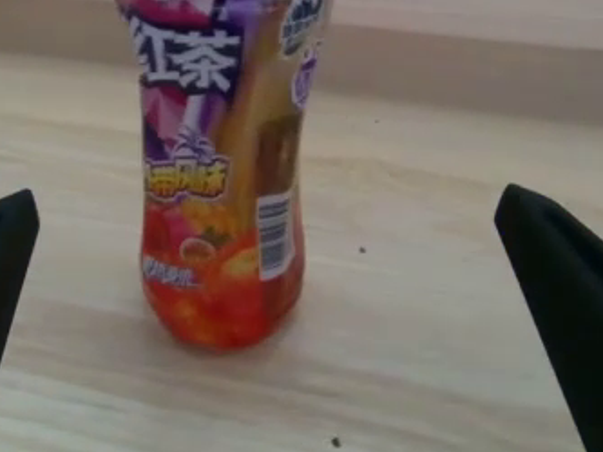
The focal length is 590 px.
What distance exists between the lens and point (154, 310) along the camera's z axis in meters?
0.235

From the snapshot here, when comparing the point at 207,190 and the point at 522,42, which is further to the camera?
the point at 522,42

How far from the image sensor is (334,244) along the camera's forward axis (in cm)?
29.9

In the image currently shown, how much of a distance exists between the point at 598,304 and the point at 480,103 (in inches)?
13.78

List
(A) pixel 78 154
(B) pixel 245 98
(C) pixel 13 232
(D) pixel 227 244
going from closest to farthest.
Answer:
(C) pixel 13 232 < (B) pixel 245 98 < (D) pixel 227 244 < (A) pixel 78 154

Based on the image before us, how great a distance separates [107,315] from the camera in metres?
0.248

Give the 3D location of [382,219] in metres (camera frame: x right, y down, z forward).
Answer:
(0.041, -0.003, 0.318)

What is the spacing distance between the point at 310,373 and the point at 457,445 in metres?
0.059

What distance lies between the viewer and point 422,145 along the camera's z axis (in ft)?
1.239

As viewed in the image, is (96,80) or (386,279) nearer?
(386,279)

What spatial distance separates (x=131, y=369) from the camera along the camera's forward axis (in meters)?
0.228

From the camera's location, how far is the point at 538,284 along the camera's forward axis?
0.361 feet

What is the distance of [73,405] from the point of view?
0.212 metres

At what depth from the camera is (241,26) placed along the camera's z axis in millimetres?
152

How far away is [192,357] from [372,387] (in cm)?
7.2

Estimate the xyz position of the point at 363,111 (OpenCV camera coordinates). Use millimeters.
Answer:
(39, -76, 405)

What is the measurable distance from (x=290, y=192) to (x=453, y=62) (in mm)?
309

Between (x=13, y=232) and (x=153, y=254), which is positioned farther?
(x=153, y=254)

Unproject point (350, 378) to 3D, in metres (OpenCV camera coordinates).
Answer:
(0.018, 0.061, 0.238)

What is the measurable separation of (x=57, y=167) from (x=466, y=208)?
0.756 ft

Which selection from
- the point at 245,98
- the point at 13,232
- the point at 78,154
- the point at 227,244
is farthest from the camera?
the point at 78,154

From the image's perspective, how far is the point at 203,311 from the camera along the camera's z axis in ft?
0.714

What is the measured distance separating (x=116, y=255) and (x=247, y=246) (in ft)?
0.334
